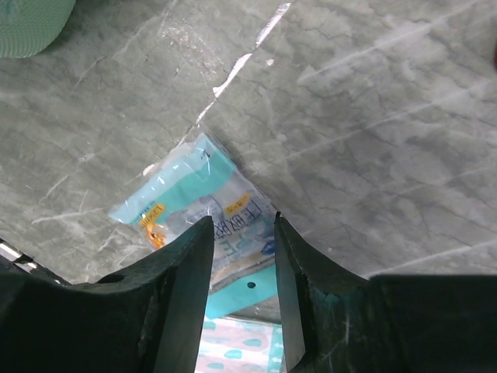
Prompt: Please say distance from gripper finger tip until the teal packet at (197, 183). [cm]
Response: 3.0

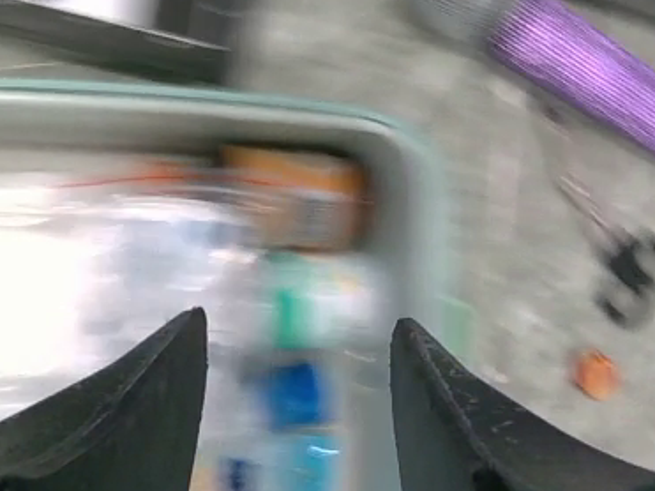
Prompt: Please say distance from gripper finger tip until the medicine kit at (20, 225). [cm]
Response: 17.9

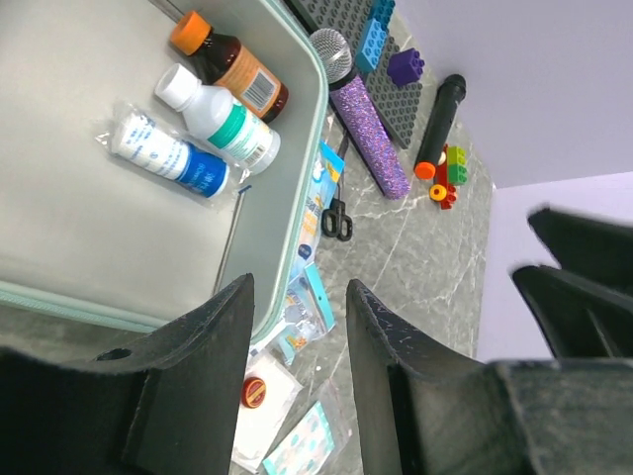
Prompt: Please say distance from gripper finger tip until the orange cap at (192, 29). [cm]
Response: 23.6

